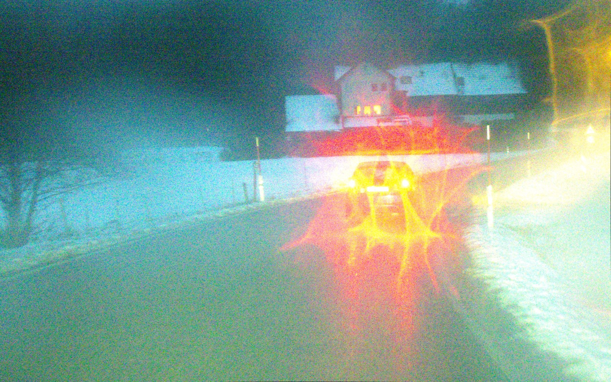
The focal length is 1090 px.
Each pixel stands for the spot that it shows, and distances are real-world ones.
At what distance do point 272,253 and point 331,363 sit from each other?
9461mm

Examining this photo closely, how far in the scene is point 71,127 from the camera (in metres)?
34.8

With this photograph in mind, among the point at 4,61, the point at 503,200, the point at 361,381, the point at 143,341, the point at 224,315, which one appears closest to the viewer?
the point at 361,381

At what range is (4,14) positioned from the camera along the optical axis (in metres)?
36.2

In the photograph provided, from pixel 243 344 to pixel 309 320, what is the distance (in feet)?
5.41

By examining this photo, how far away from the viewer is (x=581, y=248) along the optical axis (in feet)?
66.6

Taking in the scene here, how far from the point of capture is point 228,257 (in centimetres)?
1785

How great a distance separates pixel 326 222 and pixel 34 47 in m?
14.7

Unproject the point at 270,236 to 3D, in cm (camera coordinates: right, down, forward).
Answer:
(-67, 100, 2234)

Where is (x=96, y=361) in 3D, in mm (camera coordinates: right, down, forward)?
(-1630, 1360, 8573)

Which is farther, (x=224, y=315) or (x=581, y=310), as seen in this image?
(x=581, y=310)

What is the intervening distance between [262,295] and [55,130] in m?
23.1

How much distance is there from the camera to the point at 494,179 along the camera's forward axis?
2399 centimetres

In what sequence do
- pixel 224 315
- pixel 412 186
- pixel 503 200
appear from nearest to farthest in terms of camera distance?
pixel 224 315 < pixel 503 200 < pixel 412 186

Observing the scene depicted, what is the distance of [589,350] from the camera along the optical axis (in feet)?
30.7

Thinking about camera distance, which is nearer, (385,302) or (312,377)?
(312,377)

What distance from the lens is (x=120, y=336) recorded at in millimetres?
9757

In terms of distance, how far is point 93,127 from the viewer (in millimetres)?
34391

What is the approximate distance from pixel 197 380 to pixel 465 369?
2.12 meters

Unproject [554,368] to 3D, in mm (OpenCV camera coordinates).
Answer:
(2065, 1484, 8971)

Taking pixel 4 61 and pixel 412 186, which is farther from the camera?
pixel 4 61

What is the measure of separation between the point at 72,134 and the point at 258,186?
642 centimetres

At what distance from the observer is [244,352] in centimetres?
922
